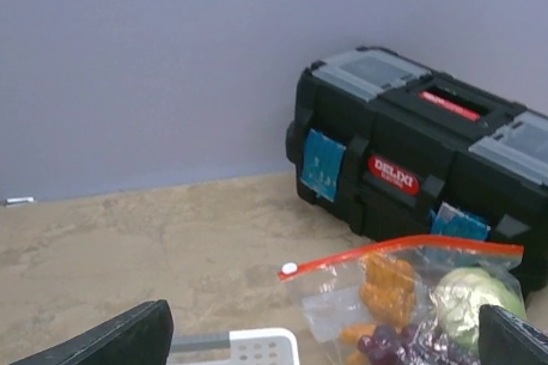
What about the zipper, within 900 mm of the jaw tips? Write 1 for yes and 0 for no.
1
